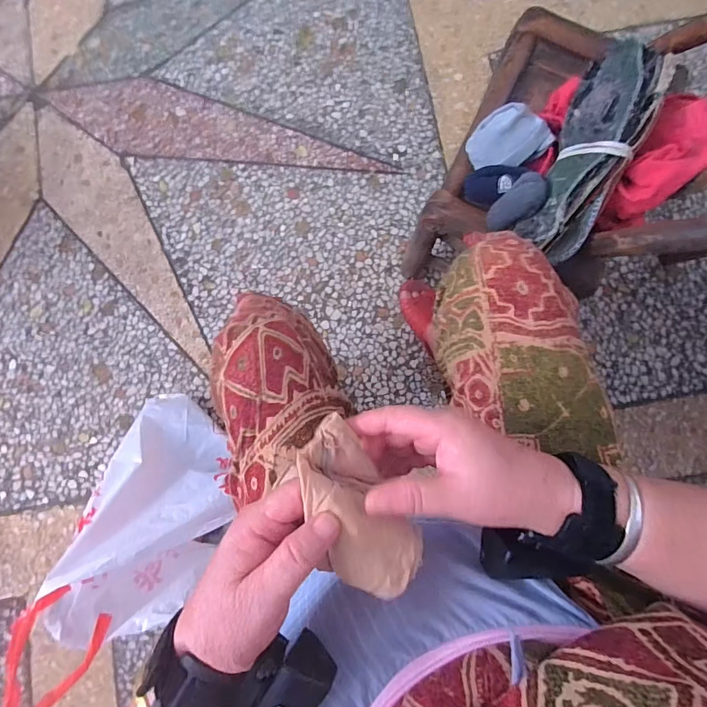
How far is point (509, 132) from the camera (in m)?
0.575
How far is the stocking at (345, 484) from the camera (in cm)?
25.1
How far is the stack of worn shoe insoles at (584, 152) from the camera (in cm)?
52.6
